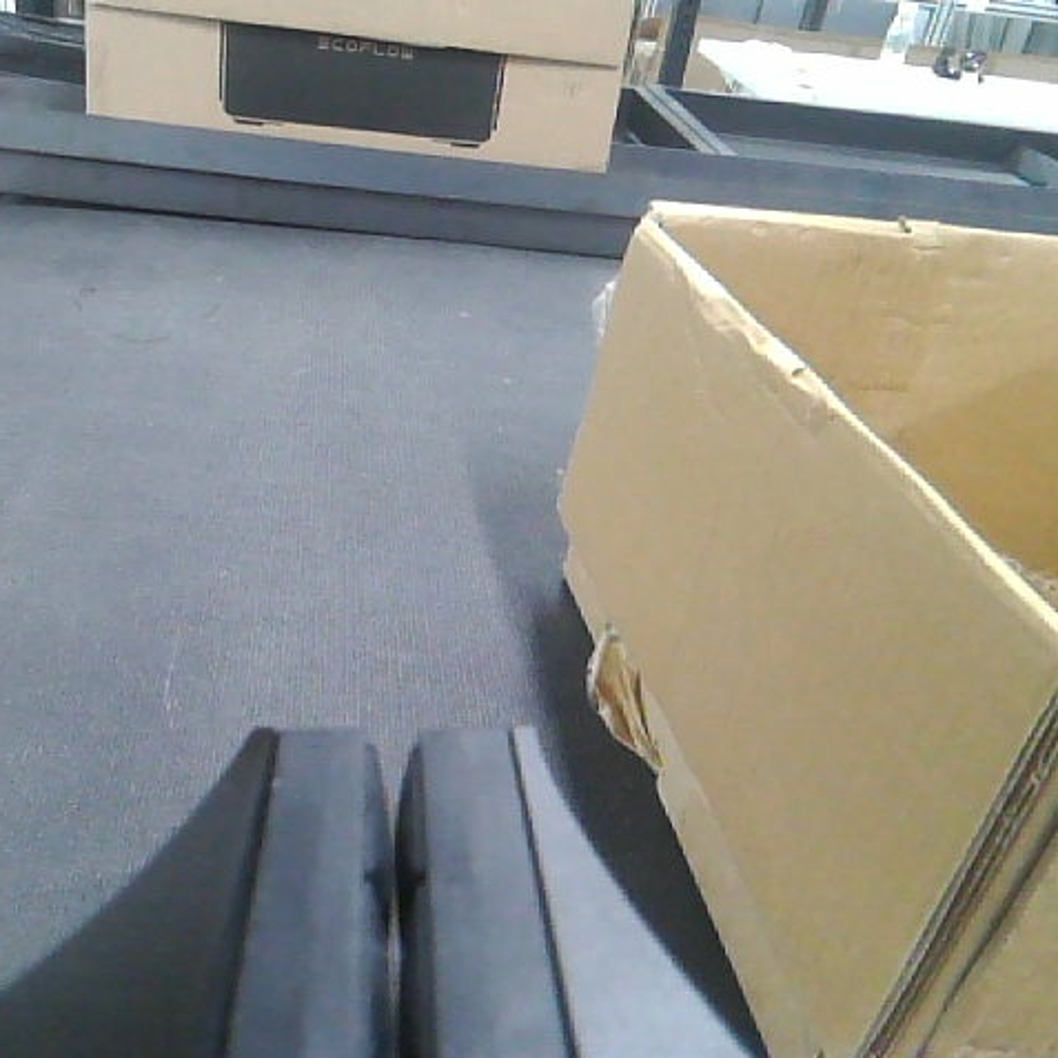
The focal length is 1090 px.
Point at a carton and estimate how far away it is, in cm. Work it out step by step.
Location: (486, 78)
Opposite edges: (87, 85), (619, 85)
Size in the image = 619 - 87 = 532 px
Actual size: about 50.7 cm
Distance = focal length * actual size / size in the image = 1090 * 50.7 / 532 = 103.9 cm
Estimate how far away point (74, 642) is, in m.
0.50
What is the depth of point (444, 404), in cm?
77.0
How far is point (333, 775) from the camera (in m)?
0.09
